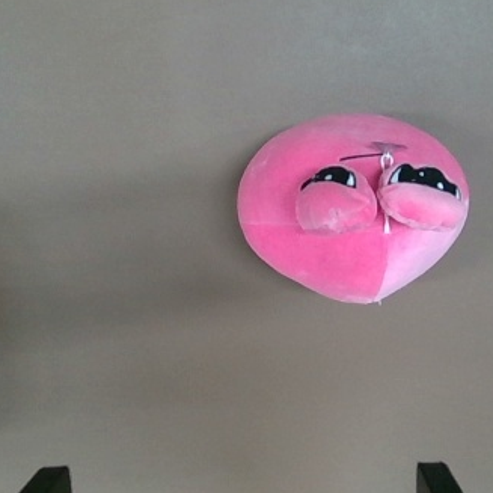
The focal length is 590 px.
**Question:** The dark-lidded eye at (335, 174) should sit in the middle of the final image. Trimming is not allowed, only adding canvas: which side, left or right?
**Answer:** right

**Question:** Which image direction, left or right, takes a centred tool away from the dark-lidded eye?
**Answer:** left

